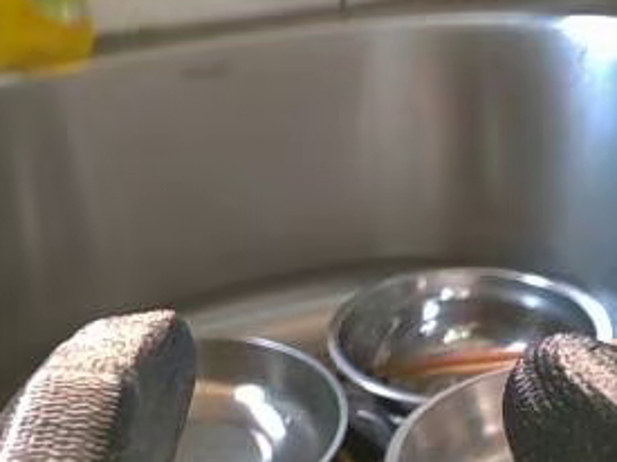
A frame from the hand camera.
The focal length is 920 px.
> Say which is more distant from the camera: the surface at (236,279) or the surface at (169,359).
surface at (236,279)
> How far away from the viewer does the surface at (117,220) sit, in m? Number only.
0.564
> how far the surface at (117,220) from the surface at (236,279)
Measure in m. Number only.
0.094
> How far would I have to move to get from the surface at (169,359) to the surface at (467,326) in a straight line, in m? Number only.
0.476
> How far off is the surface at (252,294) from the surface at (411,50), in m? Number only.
0.191
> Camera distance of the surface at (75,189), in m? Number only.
0.541
